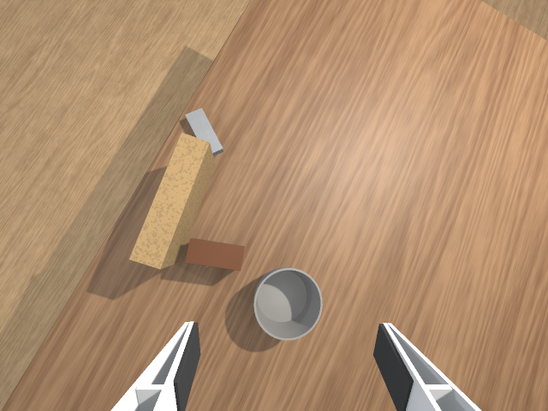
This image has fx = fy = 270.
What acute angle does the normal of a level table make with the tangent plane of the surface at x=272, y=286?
90 deg.

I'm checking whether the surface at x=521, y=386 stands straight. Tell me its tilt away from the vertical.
90 deg.

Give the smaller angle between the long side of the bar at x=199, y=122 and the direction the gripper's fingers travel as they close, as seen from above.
61 deg.

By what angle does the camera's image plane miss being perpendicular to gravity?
11 deg.

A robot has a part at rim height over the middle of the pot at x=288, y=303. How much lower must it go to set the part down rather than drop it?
57 mm.

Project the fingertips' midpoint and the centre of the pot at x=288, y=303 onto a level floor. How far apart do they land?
77 mm.

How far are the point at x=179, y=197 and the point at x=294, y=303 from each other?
258 mm.

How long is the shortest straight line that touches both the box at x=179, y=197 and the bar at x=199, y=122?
5 mm.

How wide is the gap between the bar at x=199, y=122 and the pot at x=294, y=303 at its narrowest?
217 mm.

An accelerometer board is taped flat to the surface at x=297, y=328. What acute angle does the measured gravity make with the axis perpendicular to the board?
85 deg.

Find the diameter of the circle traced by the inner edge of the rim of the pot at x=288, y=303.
96 mm.

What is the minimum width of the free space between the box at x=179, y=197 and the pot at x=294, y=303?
128 mm.

